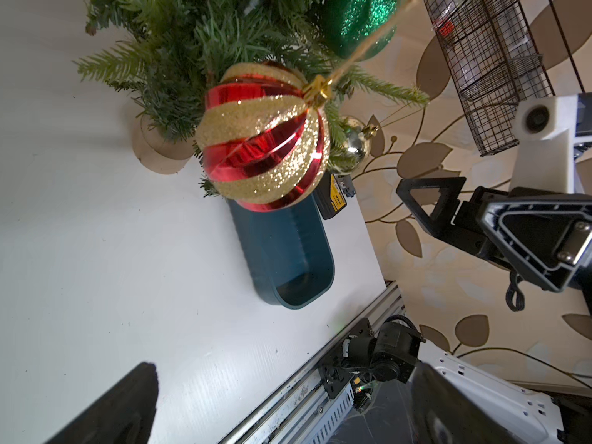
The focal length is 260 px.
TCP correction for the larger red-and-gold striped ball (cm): left 1.1, up 7.2
